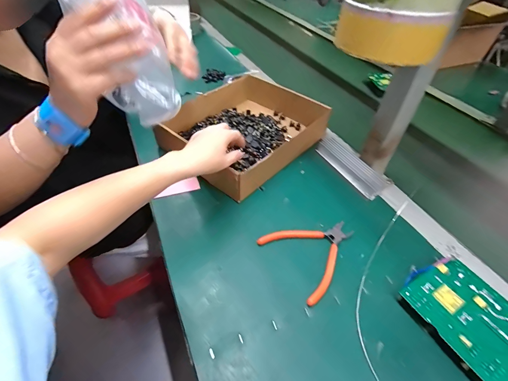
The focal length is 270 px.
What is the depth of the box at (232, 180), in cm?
59.7
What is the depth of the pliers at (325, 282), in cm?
42.6
